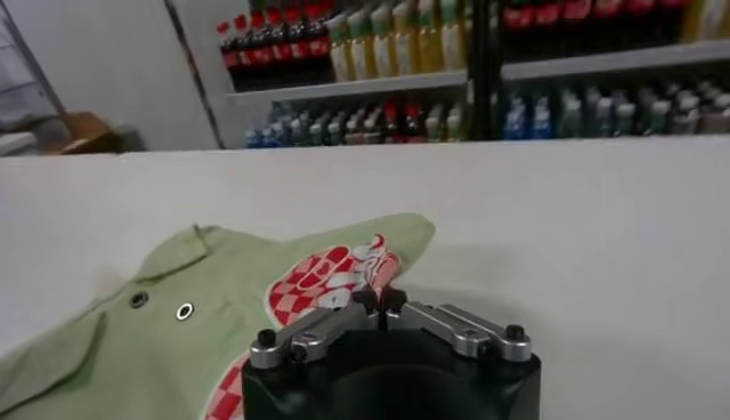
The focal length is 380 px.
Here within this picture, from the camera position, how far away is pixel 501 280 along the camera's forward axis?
0.980ft

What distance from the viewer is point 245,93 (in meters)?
1.374

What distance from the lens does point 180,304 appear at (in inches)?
13.80

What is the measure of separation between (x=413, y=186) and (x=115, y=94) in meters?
2.663

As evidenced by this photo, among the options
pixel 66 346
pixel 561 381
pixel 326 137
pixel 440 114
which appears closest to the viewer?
pixel 561 381

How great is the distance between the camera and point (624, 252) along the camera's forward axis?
29.4cm

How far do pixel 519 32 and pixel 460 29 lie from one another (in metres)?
0.155

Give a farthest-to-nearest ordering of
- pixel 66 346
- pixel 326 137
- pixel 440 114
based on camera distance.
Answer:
pixel 326 137, pixel 440 114, pixel 66 346

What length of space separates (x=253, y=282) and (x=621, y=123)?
109.1 centimetres

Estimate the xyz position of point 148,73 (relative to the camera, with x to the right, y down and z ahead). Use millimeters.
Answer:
(-1322, -844, 2250)

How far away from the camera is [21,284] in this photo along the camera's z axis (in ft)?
1.470

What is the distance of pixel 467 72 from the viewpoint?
1.078 meters

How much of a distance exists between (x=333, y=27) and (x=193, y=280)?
101.5 centimetres

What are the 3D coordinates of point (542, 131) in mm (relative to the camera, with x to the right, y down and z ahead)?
(487, -233, 1061)

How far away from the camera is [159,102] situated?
2.349 meters

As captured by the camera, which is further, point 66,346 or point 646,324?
point 66,346

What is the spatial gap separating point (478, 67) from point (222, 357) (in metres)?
1.005

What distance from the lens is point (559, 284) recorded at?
282mm

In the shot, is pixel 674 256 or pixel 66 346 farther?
pixel 66 346

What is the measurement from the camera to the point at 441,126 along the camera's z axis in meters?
1.220

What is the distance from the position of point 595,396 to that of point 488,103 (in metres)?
0.993

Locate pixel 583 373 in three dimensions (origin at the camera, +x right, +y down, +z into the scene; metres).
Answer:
(0.128, 0.095, 0.224)
